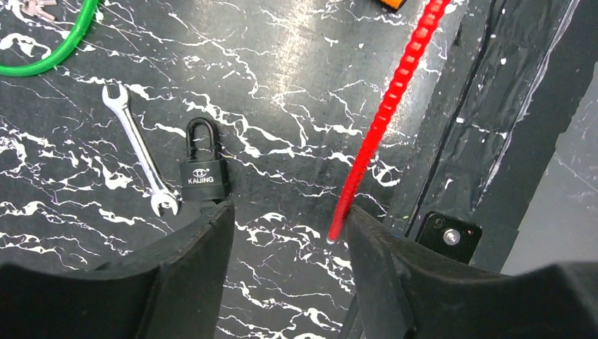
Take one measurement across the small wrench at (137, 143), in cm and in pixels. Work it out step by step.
Physical size ≈ 15.3 cm
Opposite edges: (116, 98), (167, 207)
Apparent size = √((167 − 116)² + (207 − 98)²) = 120 px
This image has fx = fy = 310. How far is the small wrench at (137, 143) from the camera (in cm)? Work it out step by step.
Distance = focal length × physical size / apparent size = 310 × 15.3 / 120 = 39.5 cm
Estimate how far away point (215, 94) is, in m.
0.374
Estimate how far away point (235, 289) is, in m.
0.423
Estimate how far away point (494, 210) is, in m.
0.370
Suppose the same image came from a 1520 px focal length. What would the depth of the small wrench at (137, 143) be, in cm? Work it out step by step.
Distance = focal length × physical size / apparent size = 1520 × 15.3 / 120 = 193.8 cm
